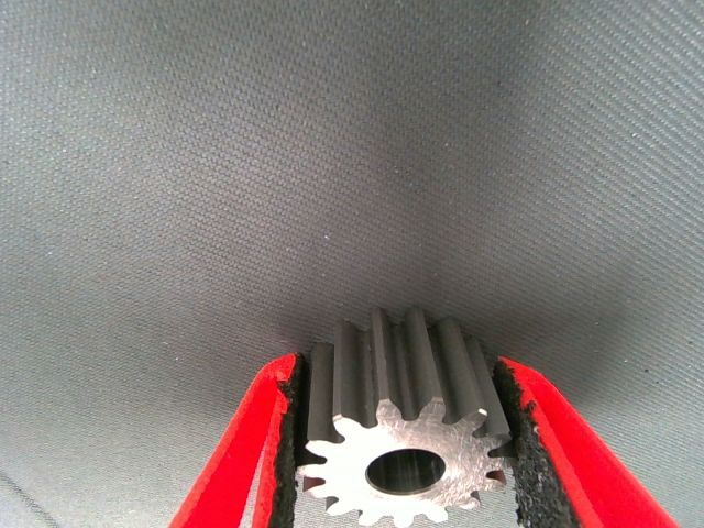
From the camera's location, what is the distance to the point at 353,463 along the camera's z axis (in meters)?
0.08

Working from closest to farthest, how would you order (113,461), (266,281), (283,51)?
(283,51) → (266,281) → (113,461)

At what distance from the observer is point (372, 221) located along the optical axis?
0.259 feet

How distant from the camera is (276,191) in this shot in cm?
7.5

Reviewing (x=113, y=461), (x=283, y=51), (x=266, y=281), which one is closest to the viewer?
(x=283, y=51)

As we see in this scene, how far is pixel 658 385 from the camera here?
0.352 ft

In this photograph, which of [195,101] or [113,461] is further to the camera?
[113,461]

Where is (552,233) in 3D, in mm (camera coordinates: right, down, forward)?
(37, -7, 82)

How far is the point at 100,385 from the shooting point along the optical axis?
0.327 ft

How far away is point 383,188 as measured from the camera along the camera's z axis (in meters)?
0.08

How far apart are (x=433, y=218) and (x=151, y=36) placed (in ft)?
0.17

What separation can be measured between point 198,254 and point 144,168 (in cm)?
1.8

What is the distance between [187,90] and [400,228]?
0.04m

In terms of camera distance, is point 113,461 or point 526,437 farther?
point 113,461

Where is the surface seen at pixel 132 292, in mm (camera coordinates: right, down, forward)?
(-46, 5, 85)

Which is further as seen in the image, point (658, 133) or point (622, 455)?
point (622, 455)

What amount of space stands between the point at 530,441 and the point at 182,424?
3.29 inches

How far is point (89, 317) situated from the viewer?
0.09 m

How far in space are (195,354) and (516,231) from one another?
73 millimetres

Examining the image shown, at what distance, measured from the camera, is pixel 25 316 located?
0.287 feet

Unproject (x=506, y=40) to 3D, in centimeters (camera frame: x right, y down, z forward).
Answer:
(2.2, -3.4, 6.4)

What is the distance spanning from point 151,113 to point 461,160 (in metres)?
0.05

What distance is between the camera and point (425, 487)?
0.279 ft
